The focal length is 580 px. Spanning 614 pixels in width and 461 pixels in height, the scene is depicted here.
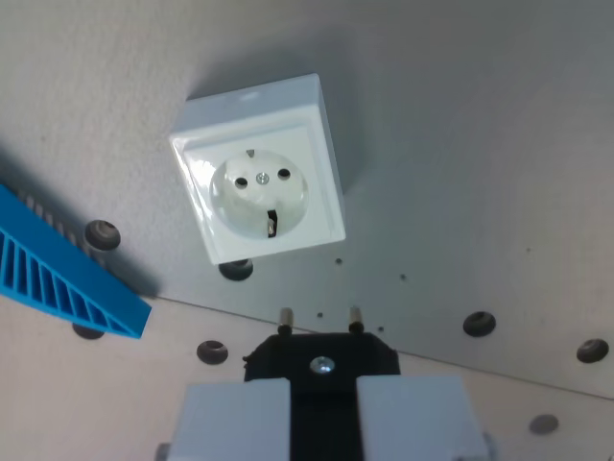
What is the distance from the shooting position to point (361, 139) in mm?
275

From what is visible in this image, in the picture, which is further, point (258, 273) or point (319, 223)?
point (258, 273)

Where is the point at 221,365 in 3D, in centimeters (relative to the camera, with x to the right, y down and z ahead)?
(-4.5, 7.1, 34.4)

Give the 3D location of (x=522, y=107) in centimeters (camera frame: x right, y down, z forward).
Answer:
(9.8, -5.9, 26.8)

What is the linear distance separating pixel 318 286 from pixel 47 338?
6.08 inches

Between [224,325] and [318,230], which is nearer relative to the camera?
[318,230]

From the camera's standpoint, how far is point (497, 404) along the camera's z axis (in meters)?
0.36

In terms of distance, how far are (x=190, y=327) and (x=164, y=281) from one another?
3.2 cm

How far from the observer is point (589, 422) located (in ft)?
1.19

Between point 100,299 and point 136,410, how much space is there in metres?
0.10

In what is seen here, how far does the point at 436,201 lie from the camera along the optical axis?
0.952 ft

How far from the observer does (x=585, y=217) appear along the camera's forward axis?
0.29 metres

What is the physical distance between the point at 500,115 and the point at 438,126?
0.03m

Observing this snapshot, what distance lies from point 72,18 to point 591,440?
1.206 ft

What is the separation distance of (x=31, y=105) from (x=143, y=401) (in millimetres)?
181

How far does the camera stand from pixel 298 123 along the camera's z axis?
0.739 ft

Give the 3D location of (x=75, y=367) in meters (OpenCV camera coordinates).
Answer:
(-0.128, 0.072, 0.348)

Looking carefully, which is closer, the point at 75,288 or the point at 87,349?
the point at 75,288

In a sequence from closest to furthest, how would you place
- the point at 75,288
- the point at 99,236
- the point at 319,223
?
the point at 319,223 < the point at 75,288 < the point at 99,236

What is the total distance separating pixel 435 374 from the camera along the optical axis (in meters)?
0.34

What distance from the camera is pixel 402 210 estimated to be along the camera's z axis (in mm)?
293

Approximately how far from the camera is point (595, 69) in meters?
0.26

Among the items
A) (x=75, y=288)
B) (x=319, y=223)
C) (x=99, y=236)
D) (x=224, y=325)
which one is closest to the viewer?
(x=319, y=223)
